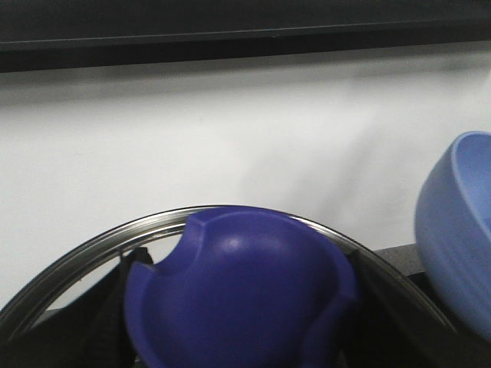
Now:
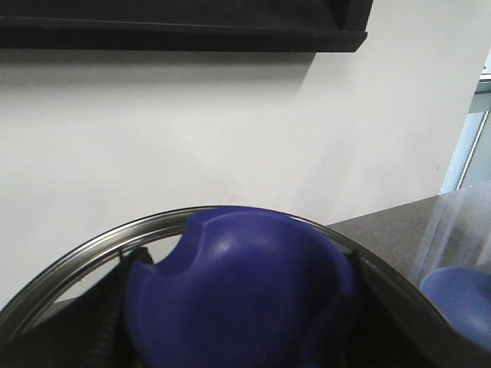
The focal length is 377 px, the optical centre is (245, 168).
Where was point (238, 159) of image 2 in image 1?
[413, 154]
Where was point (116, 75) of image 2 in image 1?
[308, 76]
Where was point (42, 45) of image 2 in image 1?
[267, 54]
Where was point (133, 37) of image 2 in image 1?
[340, 39]
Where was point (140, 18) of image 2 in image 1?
[349, 22]
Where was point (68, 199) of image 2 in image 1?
[260, 187]
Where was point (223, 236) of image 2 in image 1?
moved
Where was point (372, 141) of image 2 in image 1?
out of view
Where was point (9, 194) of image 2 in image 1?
[217, 181]
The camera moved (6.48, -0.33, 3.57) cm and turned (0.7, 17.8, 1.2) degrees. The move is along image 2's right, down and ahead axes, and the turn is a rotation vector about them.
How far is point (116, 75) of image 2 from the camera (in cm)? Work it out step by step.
Same point in image 1: (308, 76)
Lens distortion: small
With the camera's turn undone = (308, 76) rotated by (-0.7, -17.8, -1.2) degrees = (188, 81)
Disparity in x = 188 - 116 = 72 px
Pixels from centre = 188 - 245 = -57 px
Depth = (focal length * move right - pixels from centre * move ahead) / disparity = (377 * 6.48 - (-57) * 3.57) / 72 = (2442.96 - (-203.49)) / 72 = 2646.45 / 72 = 36.8 cm
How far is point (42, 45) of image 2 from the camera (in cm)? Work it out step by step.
Same point in image 1: (267, 54)
Lens distortion: small
With the camera's turn undone = (267, 54) rotated by (-0.7, -17.8, -1.2) degrees = (145, 56)
Disparity in x = 145 - 42 = 103 px
Pixels from centre = 145 - 245 = -100 px
Depth = (focal length * move right - pixels from centre * move ahead) / disparity = (377 * 6.48 - (-100) * 3.57) / 103 = (2442.96 - (-357)) / 103 = 2799.96 / 103 = 27.2 cm
